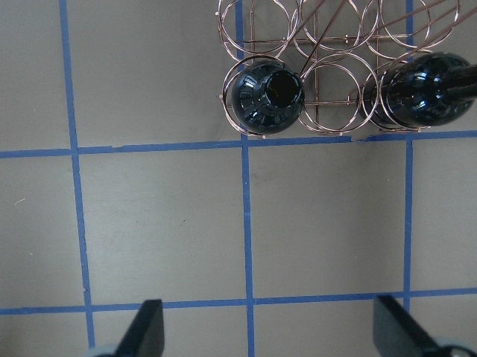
If the hand keeps moving straight where it points, how far until the fingertips are level with the bottle at pixel (267, 91)? Give it in metres. Reply in plain English.
Roughly 0.087 metres ahead of the tips.
Where is the bottle at pixel (267, 91) left-right relative to the gripper fingers, and how far? Give it in metres. Reply in plain English.
My estimate is 0.006 metres right.
Up or down from the gripper's aim in the wrist cam: how far to the bottle at pixel (267, 91)? Give it in metres. Reply in plain English.
It's 0.111 metres up.
